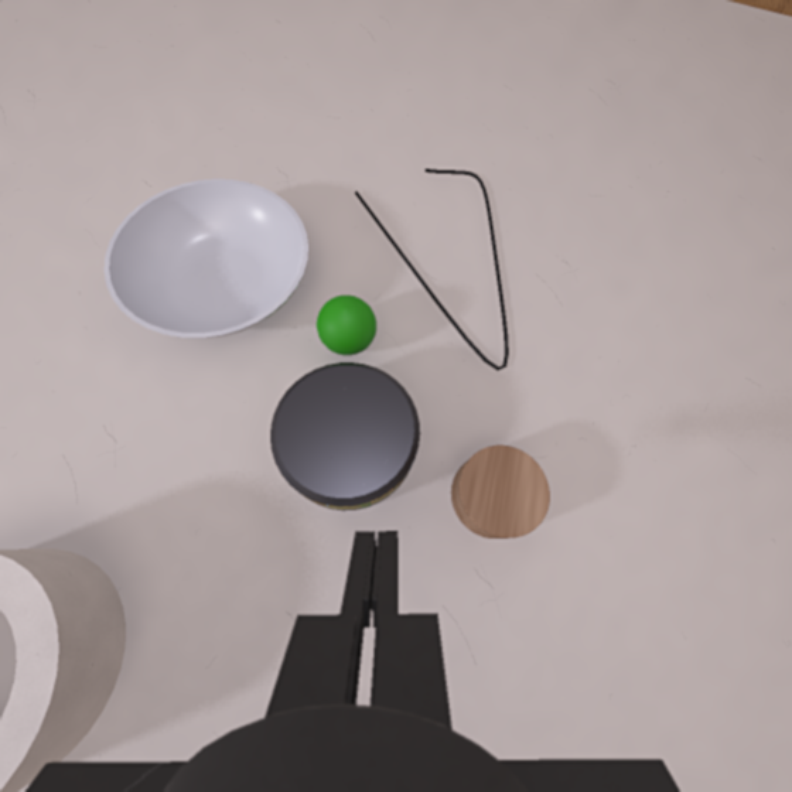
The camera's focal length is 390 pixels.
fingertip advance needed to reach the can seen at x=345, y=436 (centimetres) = 7
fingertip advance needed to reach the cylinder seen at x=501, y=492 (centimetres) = 7
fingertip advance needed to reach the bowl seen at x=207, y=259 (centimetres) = 17
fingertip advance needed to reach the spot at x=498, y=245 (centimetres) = 20
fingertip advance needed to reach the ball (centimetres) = 11
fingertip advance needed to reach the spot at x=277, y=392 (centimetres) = 12
